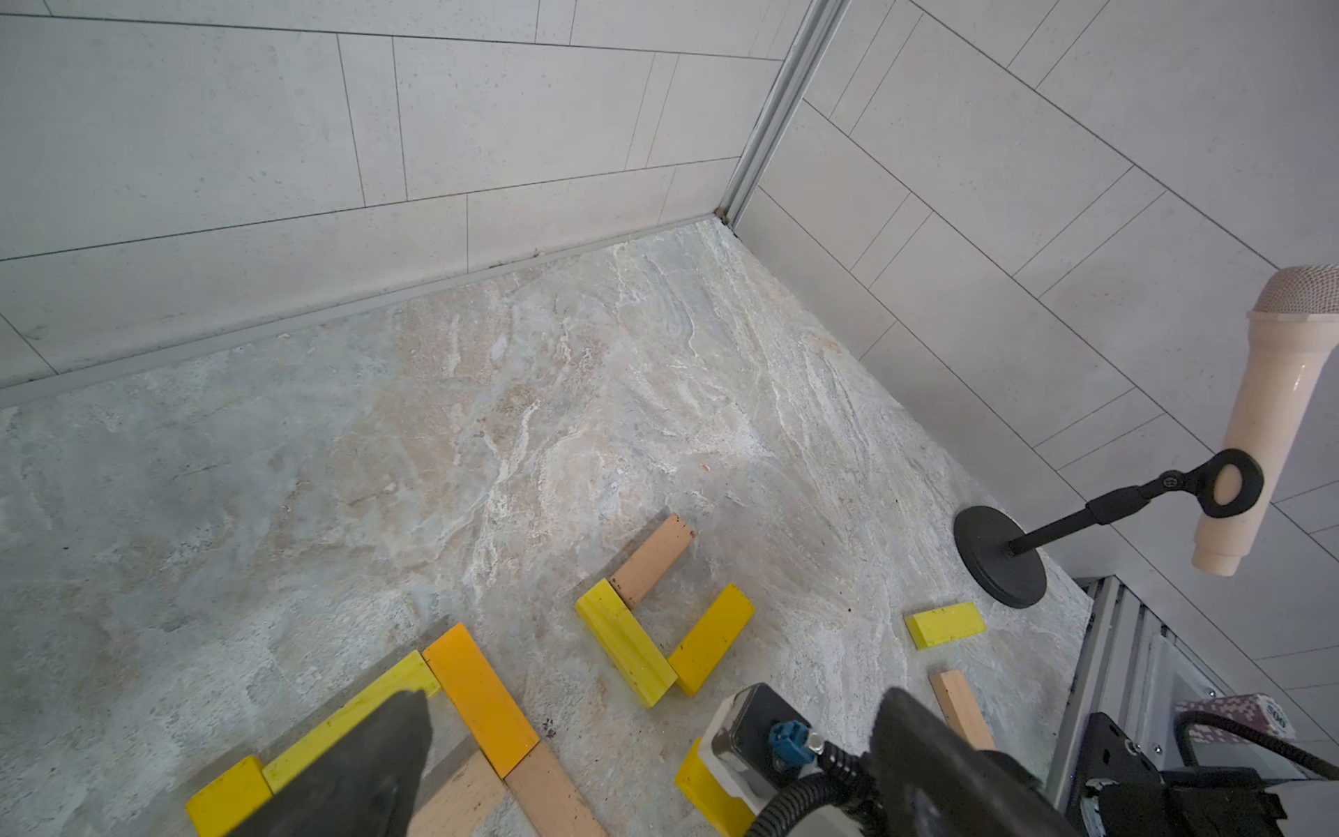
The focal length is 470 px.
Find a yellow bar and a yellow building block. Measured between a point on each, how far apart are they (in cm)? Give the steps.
Yellow bar: at (495, 719), depth ≈ 29.6 cm
Yellow building block: at (950, 623), depth ≈ 46.6 cm
Offset across the image ≈ 39.7 cm
Depth offset = 46.6 - 29.6 = 17.0 cm
Total distance = √(offset across the image² + depth offset²) = √(39.7² + 17.0²) = 43.2 cm
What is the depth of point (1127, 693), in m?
0.51
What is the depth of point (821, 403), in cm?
58.8
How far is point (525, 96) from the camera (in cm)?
43.4
